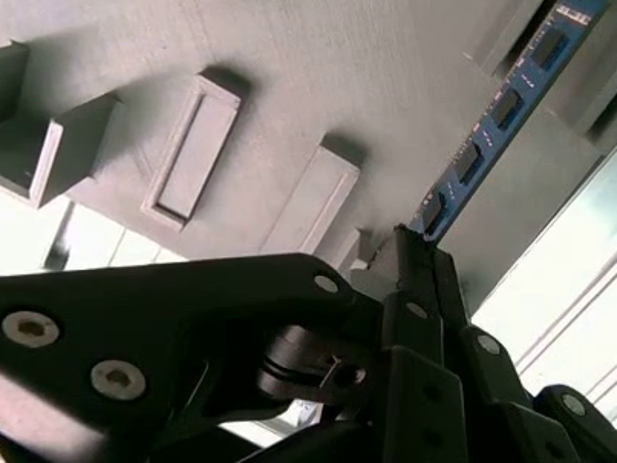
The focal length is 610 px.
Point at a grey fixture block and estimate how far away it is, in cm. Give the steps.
Pixel: (198, 138)
Endpoints: (169, 142), (214, 161)
Apparent size = √((214 − 169)² + (161 − 142)²) = 49 px
Real size ≈ 1.6 cm
Depth = focal length × real size / apparent size = 610 × 1.6 / 49 = 19.9 cm
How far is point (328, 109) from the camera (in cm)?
21.5
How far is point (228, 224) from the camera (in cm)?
23.9
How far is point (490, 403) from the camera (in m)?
0.10
